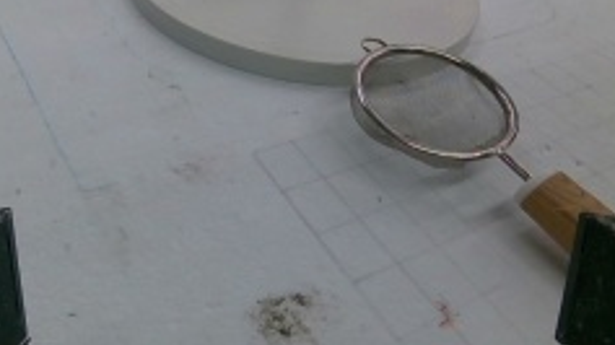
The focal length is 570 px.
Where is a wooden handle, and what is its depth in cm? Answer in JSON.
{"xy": [559, 198], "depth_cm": 20.1}
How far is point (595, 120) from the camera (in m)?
0.278
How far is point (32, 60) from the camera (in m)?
0.265
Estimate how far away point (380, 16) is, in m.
0.307
